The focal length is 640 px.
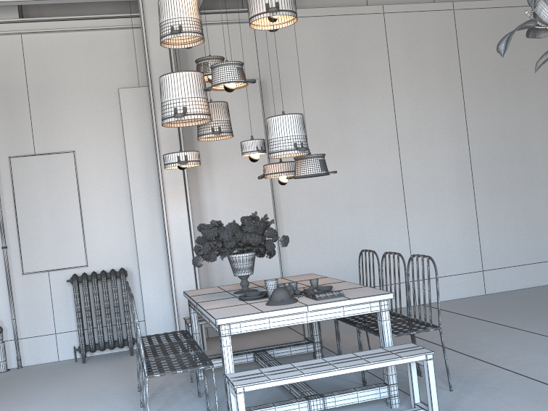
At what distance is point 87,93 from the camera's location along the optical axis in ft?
24.1

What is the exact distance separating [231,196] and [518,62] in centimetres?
437

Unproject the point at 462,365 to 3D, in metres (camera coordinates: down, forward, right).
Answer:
(1.31, 5.31, 1.54)

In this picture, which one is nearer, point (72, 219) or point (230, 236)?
point (230, 236)

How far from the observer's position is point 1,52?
7.12 meters

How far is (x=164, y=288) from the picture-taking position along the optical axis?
7327 mm

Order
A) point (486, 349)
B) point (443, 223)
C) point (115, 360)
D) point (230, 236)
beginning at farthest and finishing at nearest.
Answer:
point (443, 223)
point (115, 360)
point (486, 349)
point (230, 236)

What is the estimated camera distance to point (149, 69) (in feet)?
22.7

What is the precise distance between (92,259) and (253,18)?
354cm

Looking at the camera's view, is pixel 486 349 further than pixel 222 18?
No

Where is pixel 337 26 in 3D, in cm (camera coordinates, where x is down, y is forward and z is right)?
(-225, 814, 79)

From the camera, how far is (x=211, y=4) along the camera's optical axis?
8.20m

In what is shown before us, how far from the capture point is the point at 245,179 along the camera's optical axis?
7607mm

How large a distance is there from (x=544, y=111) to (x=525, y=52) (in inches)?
32.8

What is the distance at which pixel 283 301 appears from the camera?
4408mm

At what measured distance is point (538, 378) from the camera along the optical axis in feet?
15.7

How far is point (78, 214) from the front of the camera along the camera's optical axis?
286 inches

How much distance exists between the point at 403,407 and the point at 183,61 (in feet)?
16.0

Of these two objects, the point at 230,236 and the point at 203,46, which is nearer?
the point at 230,236

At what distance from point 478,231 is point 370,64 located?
2.61 metres

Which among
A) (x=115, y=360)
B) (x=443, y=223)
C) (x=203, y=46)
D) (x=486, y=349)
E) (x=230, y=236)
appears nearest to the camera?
(x=230, y=236)

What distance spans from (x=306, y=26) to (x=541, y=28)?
6146mm

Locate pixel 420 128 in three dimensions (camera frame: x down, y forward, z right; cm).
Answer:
(-99, 840, 189)
